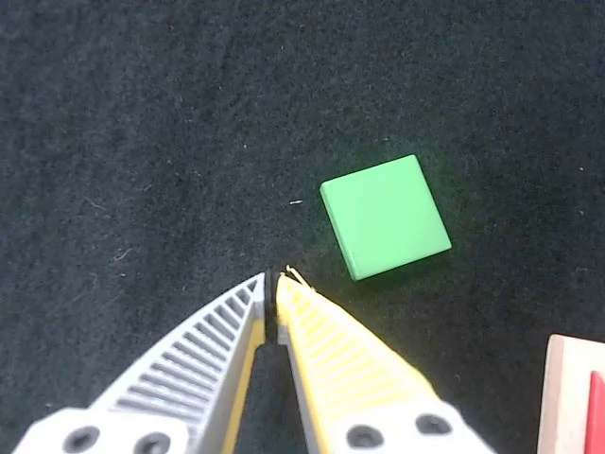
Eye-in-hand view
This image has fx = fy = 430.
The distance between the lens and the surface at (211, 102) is 157 mm.
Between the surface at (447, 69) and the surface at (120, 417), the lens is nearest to the surface at (120, 417).
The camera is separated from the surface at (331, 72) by 162 mm.
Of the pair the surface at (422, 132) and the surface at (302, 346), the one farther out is the surface at (422, 132).
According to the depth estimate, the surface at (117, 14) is 161 mm from the camera.
